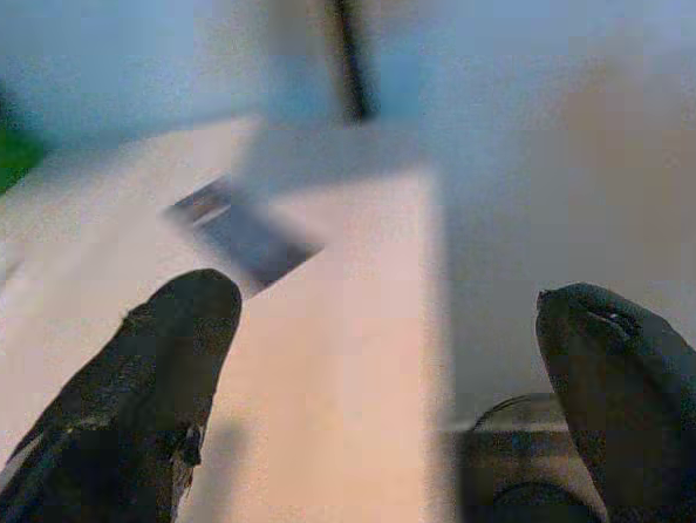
### Does point <191, 425> fall at a range of less than 0.038 m from the camera?
No.

### Distance from camera: which is greater, point <428, 432> or point <635, 469>? Use a full sentence.
Comparing how far point <428, 432> and point <635, 469> are from the camera, the farther is point <428, 432>.

### How far is point <298, 267> to point <428, 432>, in meters? Use a full sentence.
The direct distance between point <298, 267> and point <428, 432> works out to 0.118 m.

### Depth estimate for point <260, 226>, please. [meters] Use a full sentence.
Point <260, 226> lies at roughly 0.294 m from the camera.

### Point <9, 196> and point <298, 267>: which of them is farther from the lens? Use a full sentence.
Between point <9, 196> and point <298, 267>, the more distant from the lens is point <9, 196>.

### Can you tell how far point <288, 436> is from the camera, in meters? Use a full sentence.
The distance between the lens and point <288, 436> is 0.185 m.

### What is the true 3D distance from point <9, 196> to point <191, 425>, in meters? Use a full sentence.
Point <191, 425> lies at a distance from point <9, 196> of about 0.472 m.

